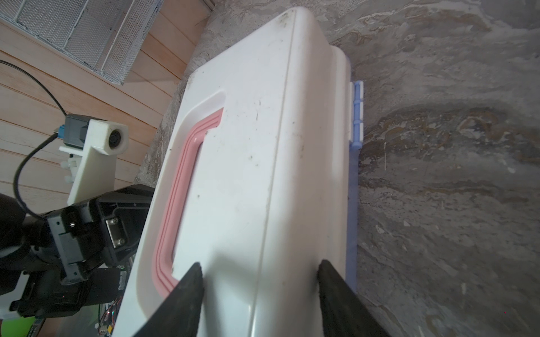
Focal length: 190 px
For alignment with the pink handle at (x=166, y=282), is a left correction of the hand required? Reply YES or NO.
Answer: YES
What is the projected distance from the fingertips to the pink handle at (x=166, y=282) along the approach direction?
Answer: About 1.7 centimetres, forward only.
